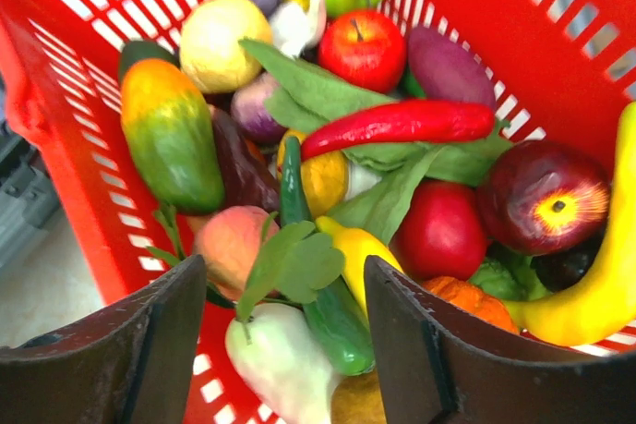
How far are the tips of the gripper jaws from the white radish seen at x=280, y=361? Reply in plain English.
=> 10.5 cm away.
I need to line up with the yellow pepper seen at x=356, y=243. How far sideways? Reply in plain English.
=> I'd say 4.2 cm right.
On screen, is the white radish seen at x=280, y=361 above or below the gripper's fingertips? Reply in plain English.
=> The white radish seen at x=280, y=361 appears below the gripper's fingertips in the picture.
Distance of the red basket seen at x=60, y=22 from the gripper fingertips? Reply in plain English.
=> The gap is 29.2 cm.
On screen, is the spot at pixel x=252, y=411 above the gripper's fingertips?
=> No.
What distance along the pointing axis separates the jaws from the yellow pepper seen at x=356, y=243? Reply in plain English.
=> The yellow pepper seen at x=356, y=243: 6.0 cm.
